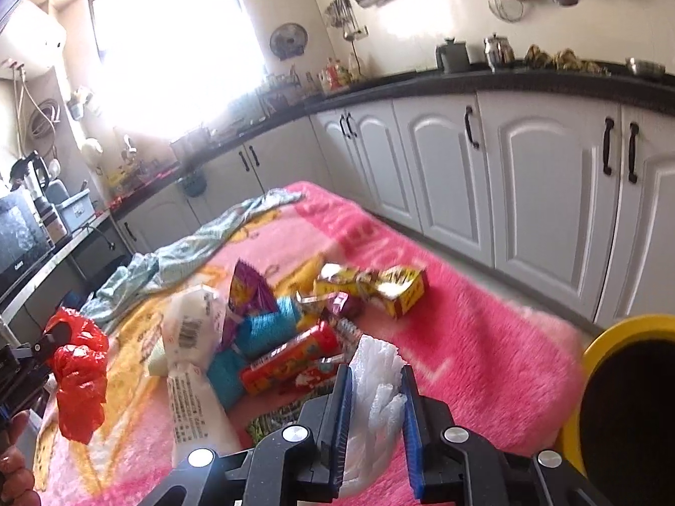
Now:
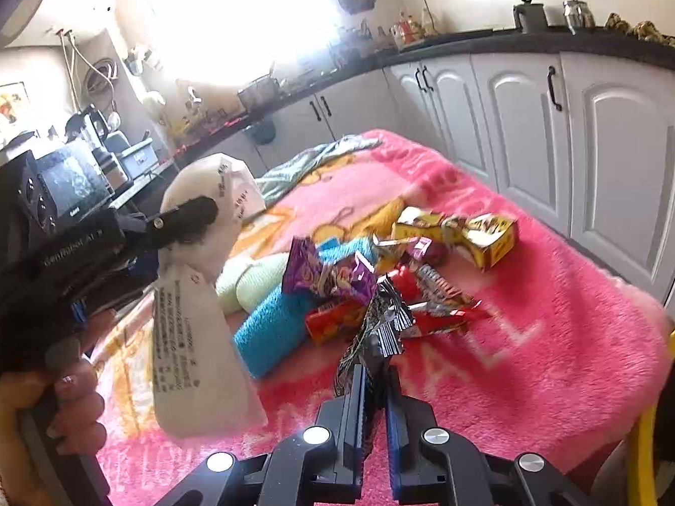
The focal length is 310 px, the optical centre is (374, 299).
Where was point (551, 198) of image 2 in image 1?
[473, 232]
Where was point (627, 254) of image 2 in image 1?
[552, 275]
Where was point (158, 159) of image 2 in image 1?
[95, 211]
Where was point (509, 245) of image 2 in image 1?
[419, 293]
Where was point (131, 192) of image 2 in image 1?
[70, 246]
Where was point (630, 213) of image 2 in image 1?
[550, 238]
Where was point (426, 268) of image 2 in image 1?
[343, 321]
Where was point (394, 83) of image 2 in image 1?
[319, 131]
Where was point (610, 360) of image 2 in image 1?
[519, 384]
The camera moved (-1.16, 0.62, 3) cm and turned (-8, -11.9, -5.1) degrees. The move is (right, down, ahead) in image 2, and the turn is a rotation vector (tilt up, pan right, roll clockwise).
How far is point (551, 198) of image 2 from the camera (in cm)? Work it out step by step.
In image 1: (473, 232)
Lens distortion: too large to triangulate
Depth by eye ~ 85.4 cm
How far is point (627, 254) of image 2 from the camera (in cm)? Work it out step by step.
In image 1: (552, 275)
Lens distortion: too large to triangulate
Depth by eye ~ 62.3 cm
